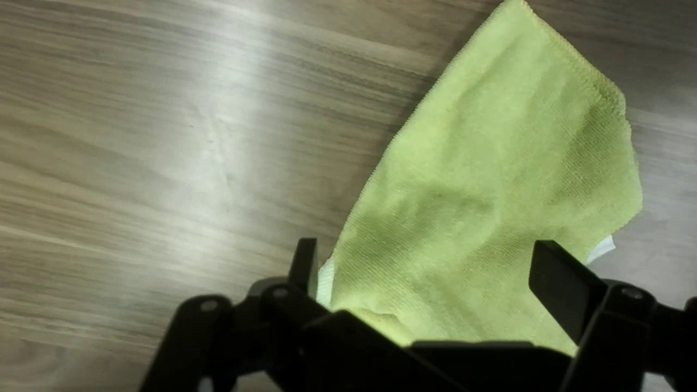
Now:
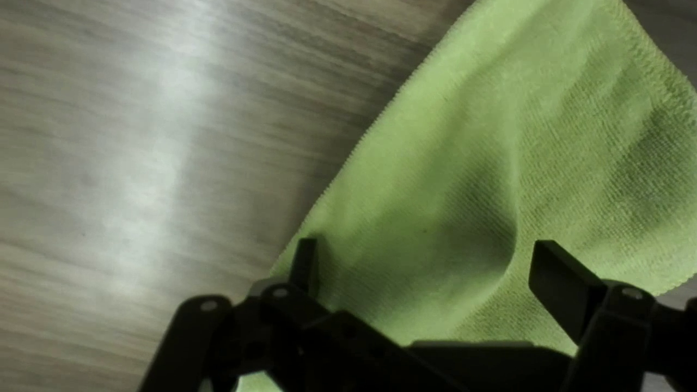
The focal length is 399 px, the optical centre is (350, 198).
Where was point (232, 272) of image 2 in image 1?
[318, 231]
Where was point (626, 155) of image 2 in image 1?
[575, 138]
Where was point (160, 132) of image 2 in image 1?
[273, 145]
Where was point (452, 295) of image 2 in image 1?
[462, 237]
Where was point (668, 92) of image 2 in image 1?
[600, 94]
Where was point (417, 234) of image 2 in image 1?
[436, 198]
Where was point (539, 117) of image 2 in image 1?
[512, 117]
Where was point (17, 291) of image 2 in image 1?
[190, 248]
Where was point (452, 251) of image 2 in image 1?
[460, 208]
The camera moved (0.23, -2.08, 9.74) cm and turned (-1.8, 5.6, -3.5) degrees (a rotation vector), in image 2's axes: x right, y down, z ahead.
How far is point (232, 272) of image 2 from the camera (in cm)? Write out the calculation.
Same point in image 1: (318, 231)
Lens distortion: small
Without the rotation = (318, 231) rotated by (1.8, -5.6, 3.5) degrees = (277, 216)
Parallax in y = 216 - 272 = -56 px
Pixels from centre = 216 - 198 = 18 px
Depth = (focal length * move down - pixels from centre * move ahead) / parallax = (399 * (-2.08) - 18 * 9.74) / (-56) = (-829.92 - 175.32) / (-56) = -1005.24 / (-56) = 18.0 cm
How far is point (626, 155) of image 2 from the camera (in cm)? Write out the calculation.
Same point in image 1: (575, 138)
Lens distortion: small
Without the rotation = (575, 138) rotated by (1.8, -5.6, 3.5) degrees = (530, 140)
Parallax in x = 530 - 626 = -96 px
Pixels from centre = 530 - 350 = 180 px
Depth = (focal length * move right - pixels from centre * move ahead) / parallax = (399 * 0.23 - 180 * 9.74) / (-96) = (91.77 - 1753.2) / (-96) = -1661.43 / (-96) = 17.3 cm
